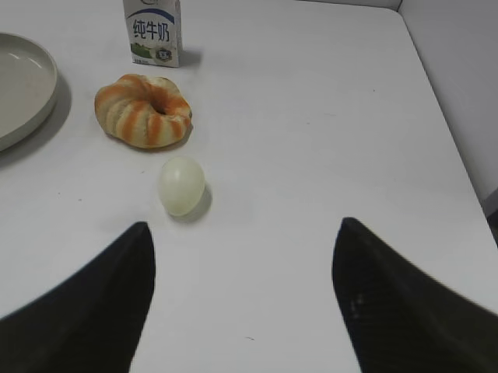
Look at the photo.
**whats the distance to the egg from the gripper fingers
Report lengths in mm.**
Distance is 239 millimeters.

